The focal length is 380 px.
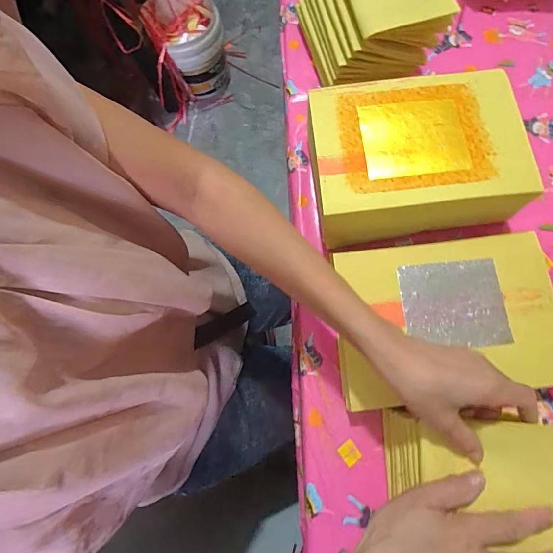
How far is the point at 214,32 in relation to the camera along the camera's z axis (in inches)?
44.35

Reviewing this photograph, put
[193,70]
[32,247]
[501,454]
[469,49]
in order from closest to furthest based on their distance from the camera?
[32,247], [501,454], [469,49], [193,70]

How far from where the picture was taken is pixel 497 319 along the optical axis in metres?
0.39

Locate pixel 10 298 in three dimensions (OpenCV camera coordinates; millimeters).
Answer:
(-130, 9, 205)

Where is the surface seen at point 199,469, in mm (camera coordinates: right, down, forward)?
(-92, 239, 530)

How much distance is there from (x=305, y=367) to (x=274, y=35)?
139.7 cm

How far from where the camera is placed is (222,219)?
0.33 meters

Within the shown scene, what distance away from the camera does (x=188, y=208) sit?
13.03 inches

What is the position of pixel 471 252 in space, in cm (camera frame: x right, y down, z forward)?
(22.0, -2.9, 40.1)

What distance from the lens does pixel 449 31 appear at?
0.49 metres

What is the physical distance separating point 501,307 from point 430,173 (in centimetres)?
16.2

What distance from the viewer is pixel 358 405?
38.9cm

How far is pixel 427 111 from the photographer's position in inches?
14.80

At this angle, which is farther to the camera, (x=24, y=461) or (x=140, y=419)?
(x=140, y=419)

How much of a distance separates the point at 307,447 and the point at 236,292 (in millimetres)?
243

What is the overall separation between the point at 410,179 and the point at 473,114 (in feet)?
0.36

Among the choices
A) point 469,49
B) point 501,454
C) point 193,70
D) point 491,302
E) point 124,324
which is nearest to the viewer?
point 124,324

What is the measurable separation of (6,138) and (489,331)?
0.43 m

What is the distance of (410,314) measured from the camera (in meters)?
0.40

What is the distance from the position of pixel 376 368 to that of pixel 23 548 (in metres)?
0.23

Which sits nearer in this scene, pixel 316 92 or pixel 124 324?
pixel 124 324

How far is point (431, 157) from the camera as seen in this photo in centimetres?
36.7
